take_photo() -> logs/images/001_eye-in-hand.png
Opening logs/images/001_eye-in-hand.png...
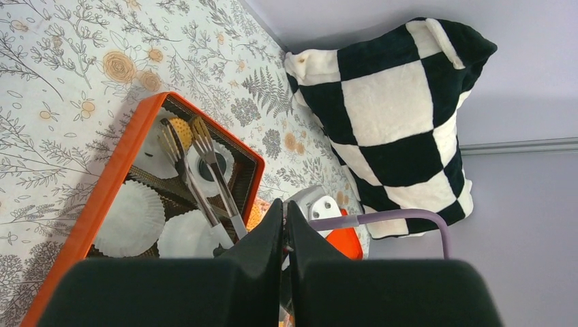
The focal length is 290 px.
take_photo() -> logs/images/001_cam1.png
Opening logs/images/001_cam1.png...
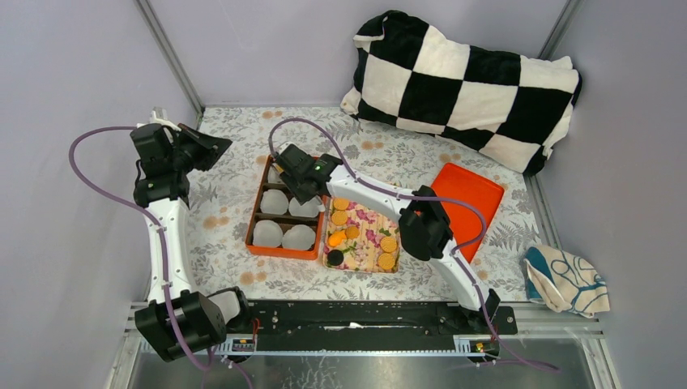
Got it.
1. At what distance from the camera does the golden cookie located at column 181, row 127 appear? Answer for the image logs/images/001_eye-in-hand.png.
392mm.
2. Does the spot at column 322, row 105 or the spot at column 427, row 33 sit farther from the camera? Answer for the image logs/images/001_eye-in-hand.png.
The spot at column 322, row 105.
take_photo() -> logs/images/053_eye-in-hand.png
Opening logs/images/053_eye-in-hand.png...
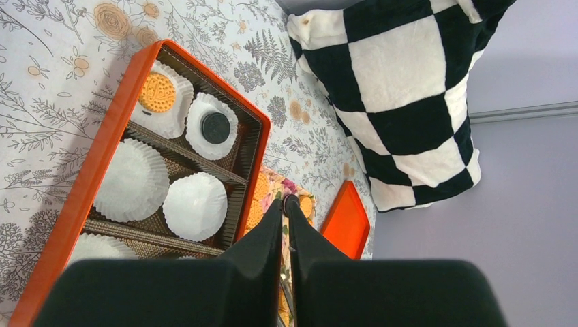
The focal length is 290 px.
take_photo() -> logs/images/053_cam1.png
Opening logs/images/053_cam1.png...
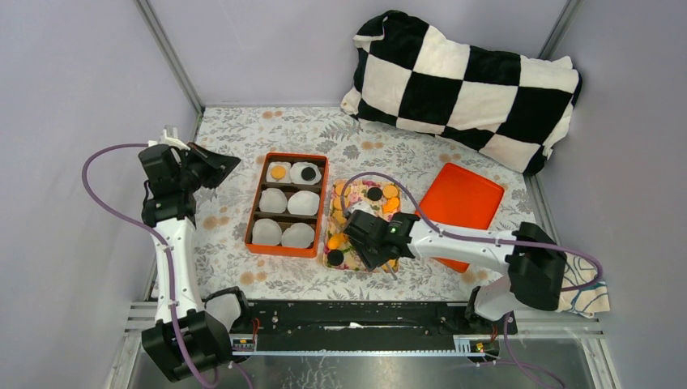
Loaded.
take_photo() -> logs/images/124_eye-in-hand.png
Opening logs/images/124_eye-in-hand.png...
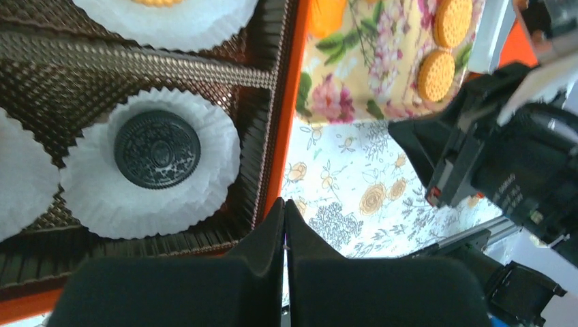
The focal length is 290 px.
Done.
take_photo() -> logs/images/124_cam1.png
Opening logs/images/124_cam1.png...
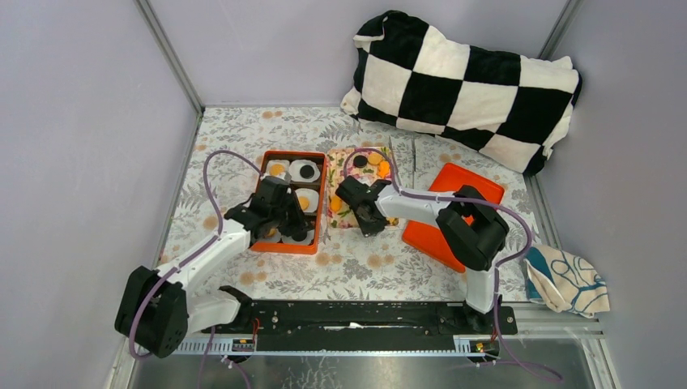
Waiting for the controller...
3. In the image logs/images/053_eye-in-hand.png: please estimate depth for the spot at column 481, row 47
573mm.
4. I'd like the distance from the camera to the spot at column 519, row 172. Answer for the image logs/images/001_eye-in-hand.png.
860mm.
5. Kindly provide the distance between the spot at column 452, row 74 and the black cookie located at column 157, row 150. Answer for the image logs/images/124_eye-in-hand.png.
282mm.
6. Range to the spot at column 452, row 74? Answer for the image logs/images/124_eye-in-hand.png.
291mm.
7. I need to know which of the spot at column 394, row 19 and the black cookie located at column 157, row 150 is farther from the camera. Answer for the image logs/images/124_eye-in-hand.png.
The spot at column 394, row 19.
